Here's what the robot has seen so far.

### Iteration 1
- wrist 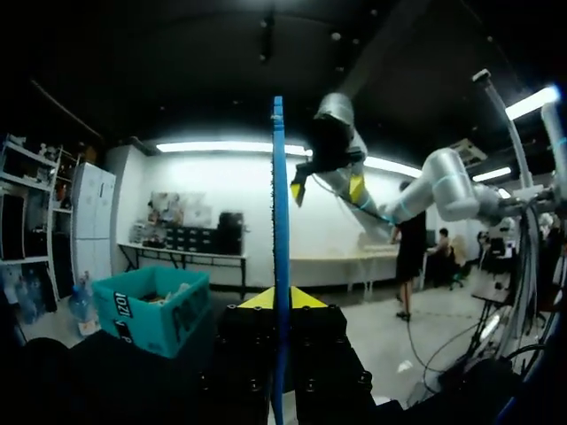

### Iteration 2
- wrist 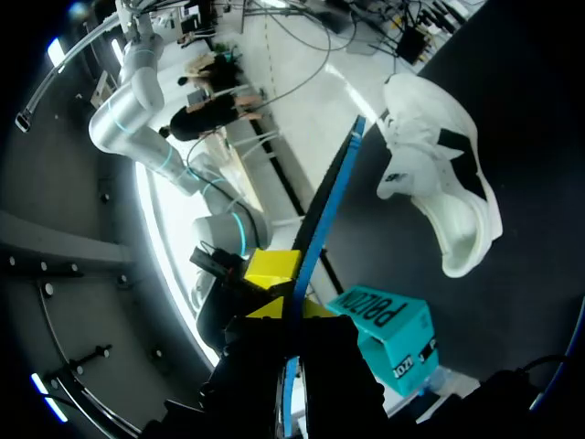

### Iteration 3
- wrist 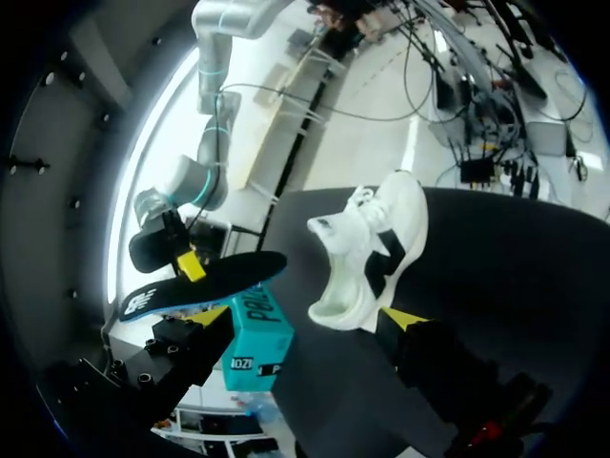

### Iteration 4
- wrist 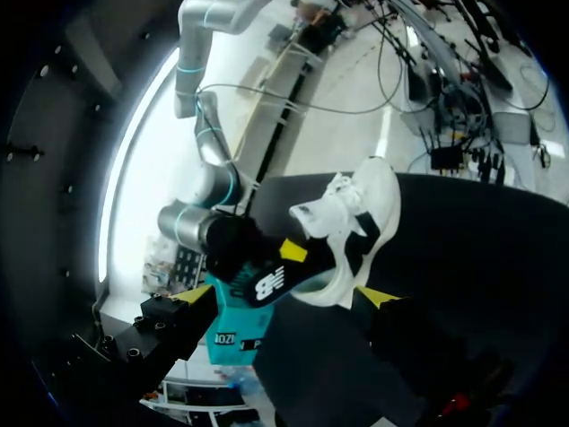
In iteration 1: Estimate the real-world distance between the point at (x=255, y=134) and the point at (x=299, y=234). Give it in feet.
6.2 ft.

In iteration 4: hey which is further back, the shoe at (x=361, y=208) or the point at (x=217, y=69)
The point at (x=217, y=69).

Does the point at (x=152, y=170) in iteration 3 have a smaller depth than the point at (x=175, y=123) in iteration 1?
Yes.

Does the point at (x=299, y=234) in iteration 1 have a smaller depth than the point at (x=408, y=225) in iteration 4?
No.

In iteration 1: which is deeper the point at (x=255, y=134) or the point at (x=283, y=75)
The point at (x=255, y=134).

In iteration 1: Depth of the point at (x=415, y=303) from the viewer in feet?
7.2 ft.

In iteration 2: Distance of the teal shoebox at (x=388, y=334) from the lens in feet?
1.2 ft.

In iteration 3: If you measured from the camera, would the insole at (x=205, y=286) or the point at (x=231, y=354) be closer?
The insole at (x=205, y=286).

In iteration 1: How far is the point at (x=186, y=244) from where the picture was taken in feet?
8.5 ft.

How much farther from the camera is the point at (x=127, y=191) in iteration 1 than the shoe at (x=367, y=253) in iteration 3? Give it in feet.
7.3 ft.

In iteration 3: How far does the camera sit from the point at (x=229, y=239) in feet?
9.2 ft.

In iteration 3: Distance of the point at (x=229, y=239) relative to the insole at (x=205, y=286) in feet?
9.1 ft.

